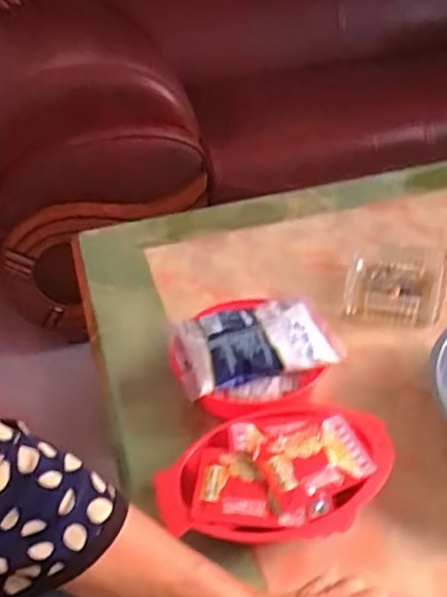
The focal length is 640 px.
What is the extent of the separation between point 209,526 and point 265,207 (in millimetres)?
664

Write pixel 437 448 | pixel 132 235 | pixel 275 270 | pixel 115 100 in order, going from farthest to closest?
pixel 115 100
pixel 132 235
pixel 275 270
pixel 437 448

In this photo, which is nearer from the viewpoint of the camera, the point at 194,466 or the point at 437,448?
the point at 194,466

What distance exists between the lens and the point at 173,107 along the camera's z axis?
4.641 ft

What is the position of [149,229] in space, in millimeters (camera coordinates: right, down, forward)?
(-117, -104, 1064)

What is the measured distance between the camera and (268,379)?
0.665m

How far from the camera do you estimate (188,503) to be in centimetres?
54.5

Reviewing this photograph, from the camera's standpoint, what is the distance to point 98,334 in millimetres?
831

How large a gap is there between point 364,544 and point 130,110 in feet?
3.666

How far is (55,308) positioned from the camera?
4.800 ft

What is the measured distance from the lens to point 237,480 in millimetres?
547

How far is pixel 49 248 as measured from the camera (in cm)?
138.4

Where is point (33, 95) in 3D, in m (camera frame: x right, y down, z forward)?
(-0.439, -0.456, 1.609)

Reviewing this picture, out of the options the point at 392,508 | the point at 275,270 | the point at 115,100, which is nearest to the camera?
the point at 392,508

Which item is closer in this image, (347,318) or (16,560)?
(16,560)

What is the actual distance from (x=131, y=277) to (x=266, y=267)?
7.60 inches

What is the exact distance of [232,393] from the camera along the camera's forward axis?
66.7 centimetres

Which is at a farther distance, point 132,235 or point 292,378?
point 132,235

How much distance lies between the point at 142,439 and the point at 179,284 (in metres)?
0.278

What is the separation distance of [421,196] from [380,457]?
59.9 centimetres

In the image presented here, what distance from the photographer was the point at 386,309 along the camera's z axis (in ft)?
2.621

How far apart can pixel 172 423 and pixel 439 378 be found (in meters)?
0.285

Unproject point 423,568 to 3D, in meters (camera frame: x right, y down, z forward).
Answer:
(0.174, 0.233, 0.520)
